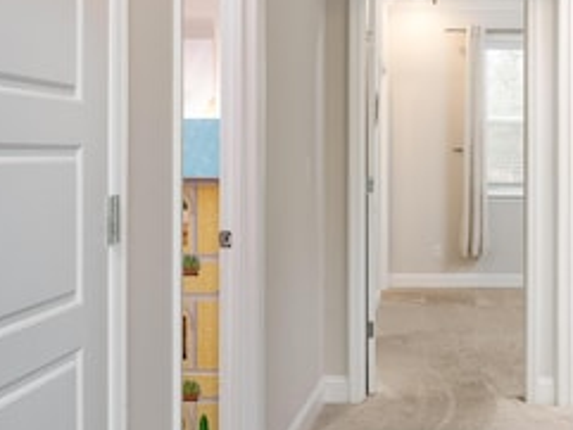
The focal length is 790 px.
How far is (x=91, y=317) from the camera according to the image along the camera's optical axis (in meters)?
1.61

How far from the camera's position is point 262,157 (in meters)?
2.78

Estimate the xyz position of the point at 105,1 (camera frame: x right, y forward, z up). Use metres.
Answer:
(-0.34, 1.62, 0.42)

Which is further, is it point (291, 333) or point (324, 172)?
point (324, 172)

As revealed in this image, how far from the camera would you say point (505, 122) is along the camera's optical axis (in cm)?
754

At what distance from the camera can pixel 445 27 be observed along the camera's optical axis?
24.4ft

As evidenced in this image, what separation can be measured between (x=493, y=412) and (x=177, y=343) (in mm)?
2255

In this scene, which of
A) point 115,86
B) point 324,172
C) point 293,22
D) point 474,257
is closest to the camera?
point 115,86

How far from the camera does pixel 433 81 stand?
7535 millimetres

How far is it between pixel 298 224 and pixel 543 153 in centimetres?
127

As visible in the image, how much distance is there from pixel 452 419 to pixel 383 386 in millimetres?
687

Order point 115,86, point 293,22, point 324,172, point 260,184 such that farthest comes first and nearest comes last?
point 324,172, point 293,22, point 260,184, point 115,86

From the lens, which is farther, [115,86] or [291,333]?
[291,333]

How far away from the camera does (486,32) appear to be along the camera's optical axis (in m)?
7.33

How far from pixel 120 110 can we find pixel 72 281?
0.36 m

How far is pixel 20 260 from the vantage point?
136cm

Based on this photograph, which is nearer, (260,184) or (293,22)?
(260,184)

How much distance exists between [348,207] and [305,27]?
3.16 ft

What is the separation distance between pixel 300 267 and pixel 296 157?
1.58 ft

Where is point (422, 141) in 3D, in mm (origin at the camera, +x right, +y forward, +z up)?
(1346, 7646, 726)

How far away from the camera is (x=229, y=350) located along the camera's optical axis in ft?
8.93

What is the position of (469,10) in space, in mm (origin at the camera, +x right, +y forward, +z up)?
(1749, 7293, 1954)

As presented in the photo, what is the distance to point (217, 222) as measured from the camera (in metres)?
2.84
